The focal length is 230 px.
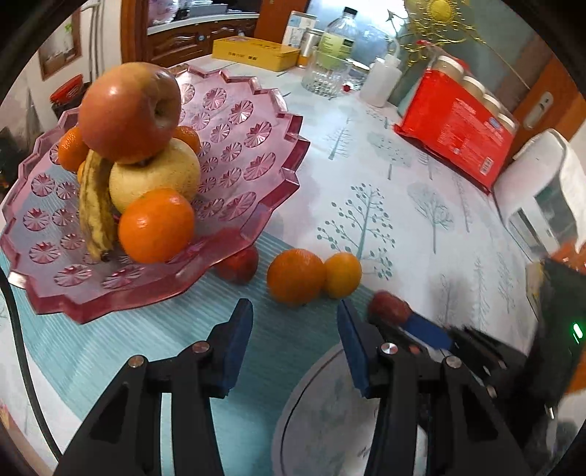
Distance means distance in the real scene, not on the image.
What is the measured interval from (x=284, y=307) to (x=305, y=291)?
28mm

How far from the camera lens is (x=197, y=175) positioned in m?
0.144

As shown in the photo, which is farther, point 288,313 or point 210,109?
point 210,109

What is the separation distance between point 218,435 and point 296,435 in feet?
0.180

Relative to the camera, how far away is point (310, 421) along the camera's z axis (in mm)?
127

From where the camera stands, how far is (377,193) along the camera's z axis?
24.8 centimetres

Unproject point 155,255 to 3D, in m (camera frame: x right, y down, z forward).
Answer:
(-0.068, 0.003, 0.098)

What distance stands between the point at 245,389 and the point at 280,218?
0.141 m

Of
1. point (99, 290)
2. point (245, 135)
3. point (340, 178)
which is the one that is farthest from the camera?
point (340, 178)

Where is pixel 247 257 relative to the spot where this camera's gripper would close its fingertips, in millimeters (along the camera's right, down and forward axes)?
(-29, -29, 16)

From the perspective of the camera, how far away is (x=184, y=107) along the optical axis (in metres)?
0.196

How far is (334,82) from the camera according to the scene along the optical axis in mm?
324

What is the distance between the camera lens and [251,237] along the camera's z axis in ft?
0.335

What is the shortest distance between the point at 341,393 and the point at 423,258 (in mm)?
169

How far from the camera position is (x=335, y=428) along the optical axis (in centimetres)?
12.7

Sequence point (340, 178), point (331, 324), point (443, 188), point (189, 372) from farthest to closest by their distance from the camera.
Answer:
point (443, 188) > point (340, 178) > point (331, 324) > point (189, 372)

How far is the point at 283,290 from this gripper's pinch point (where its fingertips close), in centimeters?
1.7

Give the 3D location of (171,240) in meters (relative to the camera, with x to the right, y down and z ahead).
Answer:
(-0.060, -0.004, 0.101)

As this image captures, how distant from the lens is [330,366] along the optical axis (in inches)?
5.92

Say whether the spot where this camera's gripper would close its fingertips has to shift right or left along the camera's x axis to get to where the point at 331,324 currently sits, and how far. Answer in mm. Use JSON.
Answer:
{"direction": "right", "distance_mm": 31}

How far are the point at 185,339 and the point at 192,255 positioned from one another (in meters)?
0.069

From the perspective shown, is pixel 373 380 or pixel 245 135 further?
pixel 245 135

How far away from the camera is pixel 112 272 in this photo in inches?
4.08

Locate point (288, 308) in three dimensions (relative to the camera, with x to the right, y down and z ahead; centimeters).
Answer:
(-0.3, 4.5, 16.3)

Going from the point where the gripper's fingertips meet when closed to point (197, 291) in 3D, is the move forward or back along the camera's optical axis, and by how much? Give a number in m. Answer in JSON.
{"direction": "forward", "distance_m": 0.021}

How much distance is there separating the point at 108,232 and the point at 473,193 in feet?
1.873
